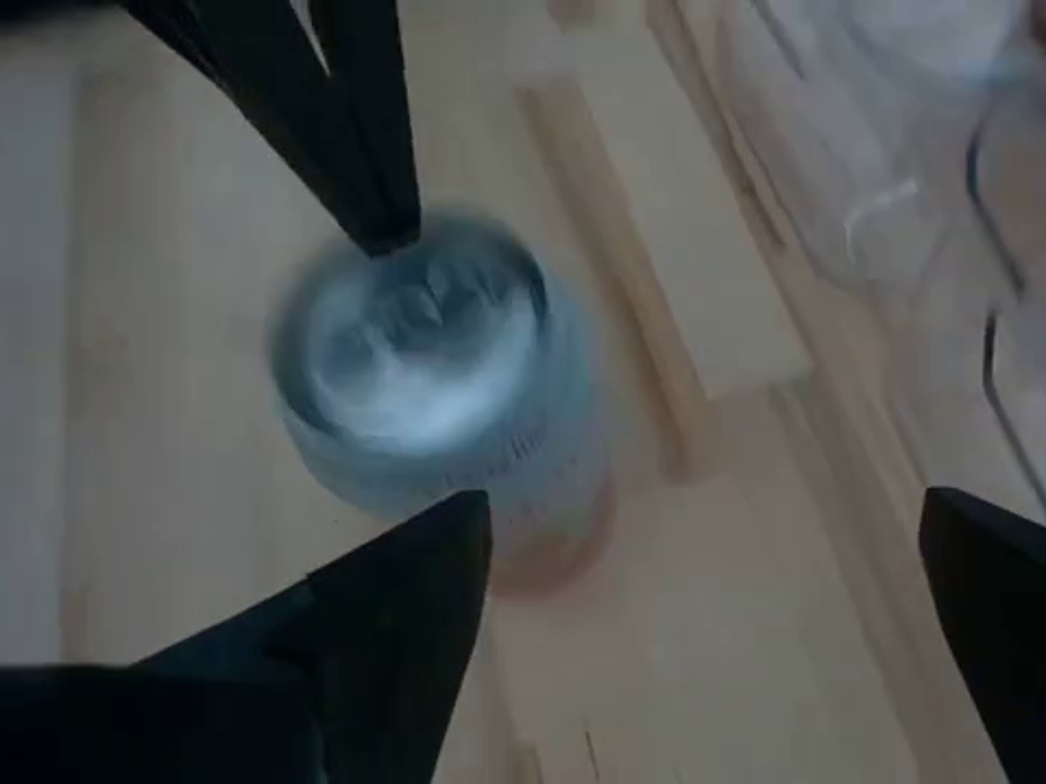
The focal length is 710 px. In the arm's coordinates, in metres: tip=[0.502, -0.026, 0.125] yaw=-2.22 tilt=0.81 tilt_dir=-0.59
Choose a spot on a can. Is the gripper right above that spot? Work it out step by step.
Can: pixel (430, 345)
Going straight down, the gripper lands at: (681, 628)
Gap right in the picture ≈ -0.044 m
Gap up in the picture ≈ 0.032 m
Picture right, in the arm's axes = (cos(yaw), sin(yaw)) = (cos(-2.22), sin(-2.22)) = (-0.605, -0.797)
Picture up, in the arm's axes = (-sin(yaw), cos(yaw)) = (0.797, -0.605)
Move = gap right * picture right + gap up * picture up = -0.044 * (-0.605, -0.797) + 0.032 * (0.797, -0.605) = (0.052, 0.016) m
Target = tip + move = (0.502, -0.026) + (0.052, 0.016) = (0.554, -0.010) m
Distance to move = sqrt(0.052^2 + 0.016^2) = 0.054 m
Lined up (within 0.02 m)? 0.054 >= 0.02, so no
